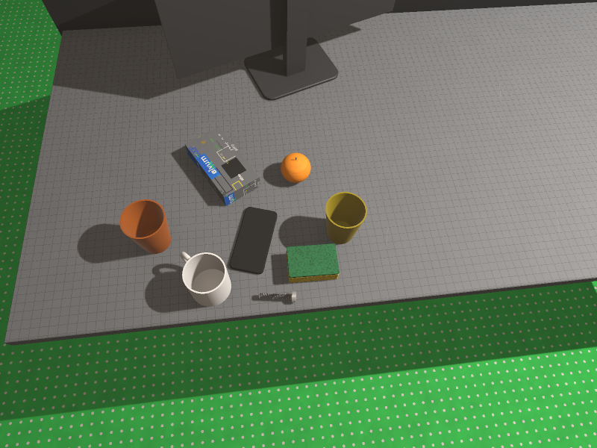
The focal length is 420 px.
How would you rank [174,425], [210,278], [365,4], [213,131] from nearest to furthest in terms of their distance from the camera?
[210,278] < [213,131] < [365,4] < [174,425]

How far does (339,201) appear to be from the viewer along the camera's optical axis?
880 mm

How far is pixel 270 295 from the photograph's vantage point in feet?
2.77

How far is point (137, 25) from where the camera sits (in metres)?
1.20

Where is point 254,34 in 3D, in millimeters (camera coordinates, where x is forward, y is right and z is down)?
(995, -104, -445)

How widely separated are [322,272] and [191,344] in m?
1.05

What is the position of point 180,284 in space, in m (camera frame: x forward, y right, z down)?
(0.867, -0.241, 0.123)

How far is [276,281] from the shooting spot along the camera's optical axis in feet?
2.87

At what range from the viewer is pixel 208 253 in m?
0.81

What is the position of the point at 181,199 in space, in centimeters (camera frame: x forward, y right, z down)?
(95.6, -26.4, -5.5)

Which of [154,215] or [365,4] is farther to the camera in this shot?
[365,4]

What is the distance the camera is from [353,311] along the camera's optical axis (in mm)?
1786

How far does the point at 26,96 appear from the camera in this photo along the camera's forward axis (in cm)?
225.8

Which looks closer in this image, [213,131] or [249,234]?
[249,234]

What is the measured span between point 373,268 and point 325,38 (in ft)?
2.30

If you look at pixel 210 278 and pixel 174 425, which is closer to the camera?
pixel 210 278

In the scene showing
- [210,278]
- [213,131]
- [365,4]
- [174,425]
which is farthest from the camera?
[174,425]

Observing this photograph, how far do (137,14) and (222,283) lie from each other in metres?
0.85

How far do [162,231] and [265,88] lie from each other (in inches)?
19.45

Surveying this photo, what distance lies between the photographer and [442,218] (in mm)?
955

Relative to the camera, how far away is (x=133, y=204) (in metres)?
0.83

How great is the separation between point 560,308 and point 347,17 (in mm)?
1532

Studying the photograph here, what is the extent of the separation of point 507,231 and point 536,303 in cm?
109.7
